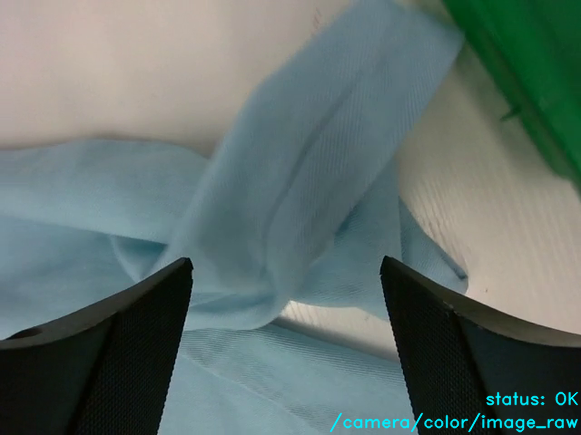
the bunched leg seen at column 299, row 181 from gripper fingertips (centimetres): 6
